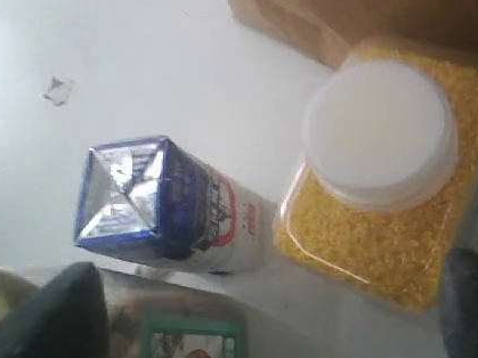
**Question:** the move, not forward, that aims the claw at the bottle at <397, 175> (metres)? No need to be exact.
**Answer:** right: 0.04; up: 0.01

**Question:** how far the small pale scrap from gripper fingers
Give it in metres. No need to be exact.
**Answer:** 0.33

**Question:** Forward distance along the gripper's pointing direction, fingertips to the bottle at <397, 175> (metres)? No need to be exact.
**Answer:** 0.04

